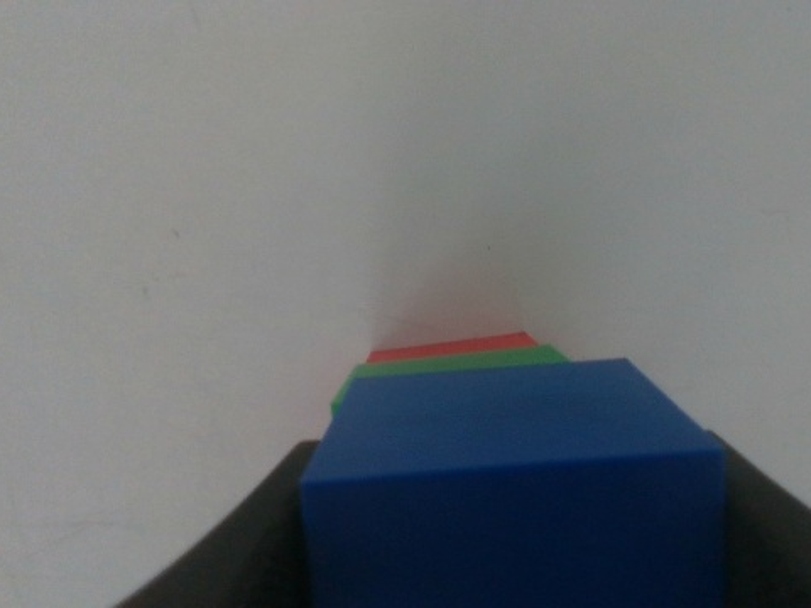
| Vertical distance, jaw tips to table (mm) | 132 |
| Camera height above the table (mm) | 249 |
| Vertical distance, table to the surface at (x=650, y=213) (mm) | 0 |
